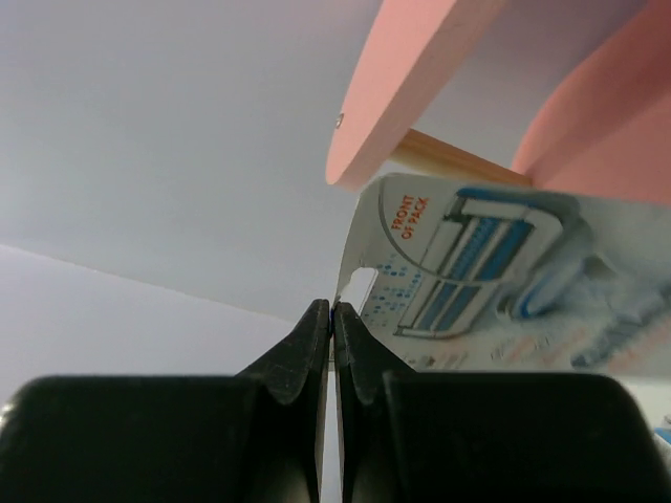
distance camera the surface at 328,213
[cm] 60.3cm from the camera.
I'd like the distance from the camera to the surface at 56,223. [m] Its depth is about 0.764m.
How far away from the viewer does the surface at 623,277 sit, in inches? Around 5.9in.
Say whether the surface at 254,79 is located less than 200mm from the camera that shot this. No.
